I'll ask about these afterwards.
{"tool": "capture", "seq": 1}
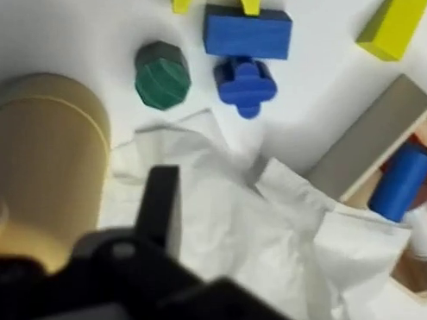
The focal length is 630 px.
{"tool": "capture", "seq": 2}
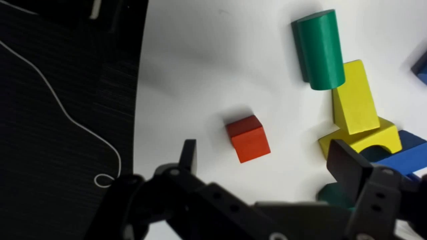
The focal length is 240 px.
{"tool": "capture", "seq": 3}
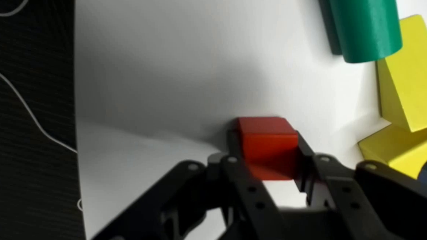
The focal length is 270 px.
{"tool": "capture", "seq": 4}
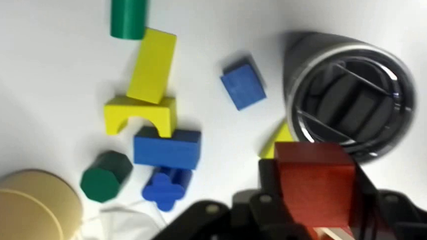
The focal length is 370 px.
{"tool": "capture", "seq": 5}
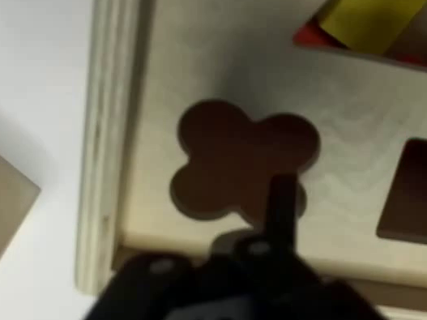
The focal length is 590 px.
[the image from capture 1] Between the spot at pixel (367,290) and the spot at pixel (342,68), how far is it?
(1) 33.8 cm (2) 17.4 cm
(2) 17.4 cm
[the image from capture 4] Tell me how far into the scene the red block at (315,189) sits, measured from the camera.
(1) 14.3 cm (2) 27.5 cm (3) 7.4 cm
(1) 14.3 cm
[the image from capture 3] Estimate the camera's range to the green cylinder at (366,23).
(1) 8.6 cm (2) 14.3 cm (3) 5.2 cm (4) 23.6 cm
(2) 14.3 cm
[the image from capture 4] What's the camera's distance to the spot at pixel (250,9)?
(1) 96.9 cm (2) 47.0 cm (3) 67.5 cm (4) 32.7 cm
(4) 32.7 cm
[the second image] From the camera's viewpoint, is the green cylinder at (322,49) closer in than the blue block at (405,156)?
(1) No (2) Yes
(2) Yes
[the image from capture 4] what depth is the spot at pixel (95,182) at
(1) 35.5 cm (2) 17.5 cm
(1) 35.5 cm
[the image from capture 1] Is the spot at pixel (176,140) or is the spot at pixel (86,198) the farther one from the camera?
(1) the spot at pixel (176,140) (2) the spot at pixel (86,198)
(1) the spot at pixel (176,140)
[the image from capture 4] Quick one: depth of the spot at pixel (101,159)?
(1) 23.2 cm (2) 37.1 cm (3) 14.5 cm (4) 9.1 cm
(2) 37.1 cm
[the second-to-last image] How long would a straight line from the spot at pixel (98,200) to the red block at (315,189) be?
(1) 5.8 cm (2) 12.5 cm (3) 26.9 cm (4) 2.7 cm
(3) 26.9 cm
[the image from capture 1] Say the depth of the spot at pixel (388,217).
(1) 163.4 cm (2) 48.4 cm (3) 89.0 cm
(2) 48.4 cm
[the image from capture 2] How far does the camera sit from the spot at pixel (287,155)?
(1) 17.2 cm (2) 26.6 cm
(2) 26.6 cm
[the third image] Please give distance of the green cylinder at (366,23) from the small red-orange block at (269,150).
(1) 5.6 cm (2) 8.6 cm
(2) 8.6 cm
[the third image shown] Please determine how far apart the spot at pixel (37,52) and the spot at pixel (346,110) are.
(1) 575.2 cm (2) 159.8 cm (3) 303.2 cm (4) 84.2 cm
(4) 84.2 cm
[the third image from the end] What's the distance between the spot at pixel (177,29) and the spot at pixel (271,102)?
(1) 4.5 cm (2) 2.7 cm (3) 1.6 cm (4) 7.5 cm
(4) 7.5 cm
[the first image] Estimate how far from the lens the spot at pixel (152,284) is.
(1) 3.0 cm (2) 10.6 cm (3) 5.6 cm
(2) 10.6 cm
